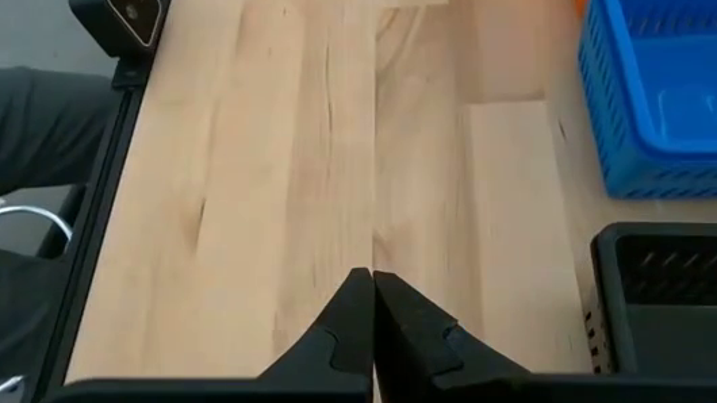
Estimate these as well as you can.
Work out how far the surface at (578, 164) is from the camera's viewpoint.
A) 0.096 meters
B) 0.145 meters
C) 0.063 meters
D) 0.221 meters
D) 0.221 meters
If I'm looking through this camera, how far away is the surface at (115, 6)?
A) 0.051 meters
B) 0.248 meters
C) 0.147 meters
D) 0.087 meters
B) 0.248 meters
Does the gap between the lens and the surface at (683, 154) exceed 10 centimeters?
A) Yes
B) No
A) Yes
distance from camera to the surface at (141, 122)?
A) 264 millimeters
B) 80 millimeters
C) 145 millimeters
A) 264 millimeters
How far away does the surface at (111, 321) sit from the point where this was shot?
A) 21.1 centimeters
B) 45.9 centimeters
A) 21.1 centimeters
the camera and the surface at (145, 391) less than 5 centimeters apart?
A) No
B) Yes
B) Yes
